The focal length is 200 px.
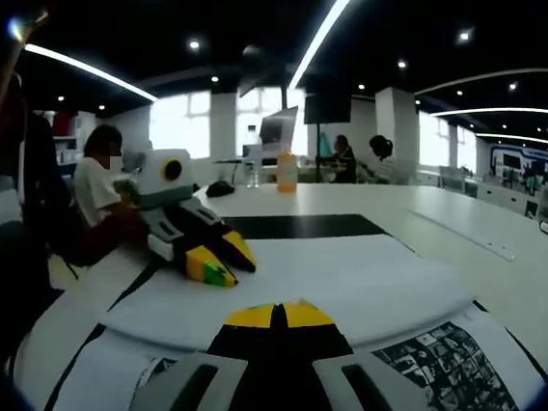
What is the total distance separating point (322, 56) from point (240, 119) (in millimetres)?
2099

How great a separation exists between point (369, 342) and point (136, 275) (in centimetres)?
22.1

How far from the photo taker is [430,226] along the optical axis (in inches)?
11.10

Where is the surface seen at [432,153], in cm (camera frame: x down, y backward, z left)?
(-140.7, -413.6, -422.2)

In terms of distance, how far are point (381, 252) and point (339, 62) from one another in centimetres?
399.3

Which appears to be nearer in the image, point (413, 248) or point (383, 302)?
point (383, 302)

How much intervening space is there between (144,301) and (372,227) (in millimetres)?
319

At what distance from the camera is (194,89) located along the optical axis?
3.720 metres

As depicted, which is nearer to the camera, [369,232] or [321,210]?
[369,232]

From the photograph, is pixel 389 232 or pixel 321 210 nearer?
pixel 389 232

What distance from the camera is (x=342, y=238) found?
263 millimetres

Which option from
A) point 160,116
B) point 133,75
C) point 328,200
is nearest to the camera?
point 328,200

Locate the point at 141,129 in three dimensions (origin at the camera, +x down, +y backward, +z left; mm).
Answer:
(-1753, -3764, 3057)

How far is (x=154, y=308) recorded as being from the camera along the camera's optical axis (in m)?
0.127

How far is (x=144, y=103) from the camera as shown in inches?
142.58

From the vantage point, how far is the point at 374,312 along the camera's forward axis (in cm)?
12.0

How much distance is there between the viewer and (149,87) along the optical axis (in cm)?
316.1

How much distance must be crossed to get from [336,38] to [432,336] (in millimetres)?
3577

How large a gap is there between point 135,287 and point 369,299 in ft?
0.687

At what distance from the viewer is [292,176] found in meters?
0.658

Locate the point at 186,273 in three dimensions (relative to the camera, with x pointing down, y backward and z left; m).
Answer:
(0.067, -0.181, 0.086)

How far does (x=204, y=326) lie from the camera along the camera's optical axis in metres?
0.115

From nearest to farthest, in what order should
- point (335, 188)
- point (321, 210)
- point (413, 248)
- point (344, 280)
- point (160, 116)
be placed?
point (344, 280), point (413, 248), point (321, 210), point (335, 188), point (160, 116)
